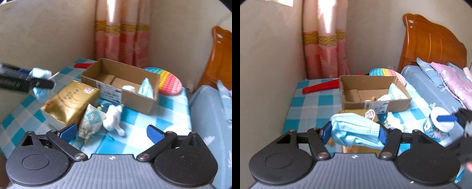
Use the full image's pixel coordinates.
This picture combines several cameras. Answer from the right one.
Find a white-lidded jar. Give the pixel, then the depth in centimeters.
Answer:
(438, 123), 24.0 centimeters

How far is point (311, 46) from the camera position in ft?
1.661

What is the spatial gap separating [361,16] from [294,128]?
3.612 feet

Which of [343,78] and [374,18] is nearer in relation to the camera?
[343,78]

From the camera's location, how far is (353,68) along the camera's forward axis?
1.218 metres

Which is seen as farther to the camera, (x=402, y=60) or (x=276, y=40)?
(x=402, y=60)

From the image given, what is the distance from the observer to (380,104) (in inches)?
12.25

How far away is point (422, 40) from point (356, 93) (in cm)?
112.1

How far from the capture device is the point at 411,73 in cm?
96.4

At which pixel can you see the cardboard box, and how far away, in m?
(374, 93), 0.432 m

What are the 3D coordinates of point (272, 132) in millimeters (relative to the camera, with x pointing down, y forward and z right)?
(91, 210, -214)

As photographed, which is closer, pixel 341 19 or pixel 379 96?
pixel 379 96

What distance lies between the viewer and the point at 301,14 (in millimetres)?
378

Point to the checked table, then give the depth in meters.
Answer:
(312, 104), 0.366 meters

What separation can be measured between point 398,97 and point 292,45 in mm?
464

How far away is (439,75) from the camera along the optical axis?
80.3 centimetres

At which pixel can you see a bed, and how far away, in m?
[425, 78], 0.864 m

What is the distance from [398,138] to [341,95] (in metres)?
0.266

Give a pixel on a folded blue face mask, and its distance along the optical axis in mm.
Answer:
[356, 130], 124 mm

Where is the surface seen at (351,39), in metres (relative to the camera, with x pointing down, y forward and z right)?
(-0.600, 1.004, -0.036)

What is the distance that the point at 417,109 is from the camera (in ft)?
1.245

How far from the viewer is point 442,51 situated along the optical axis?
101.5 cm

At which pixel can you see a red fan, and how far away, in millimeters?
(321, 88), 426 millimeters
